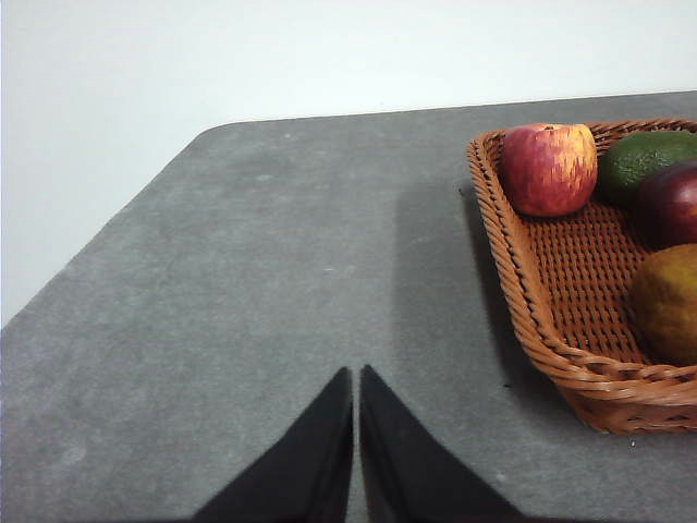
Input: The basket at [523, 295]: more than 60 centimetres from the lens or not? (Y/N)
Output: N
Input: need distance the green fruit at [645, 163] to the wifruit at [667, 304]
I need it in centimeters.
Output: About 16.1 centimetres apart.
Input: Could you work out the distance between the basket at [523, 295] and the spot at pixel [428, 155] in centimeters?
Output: approx 35.4 centimetres
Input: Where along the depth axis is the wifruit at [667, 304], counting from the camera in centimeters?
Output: The camera is 24.2 centimetres from the wifruit at [667, 304].
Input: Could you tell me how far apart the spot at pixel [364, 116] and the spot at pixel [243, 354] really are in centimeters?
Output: That's roughly 49.6 centimetres.
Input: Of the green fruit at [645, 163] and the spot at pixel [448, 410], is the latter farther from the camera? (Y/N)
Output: N
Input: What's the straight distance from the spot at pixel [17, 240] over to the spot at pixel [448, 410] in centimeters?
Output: Approximately 84.8 centimetres.
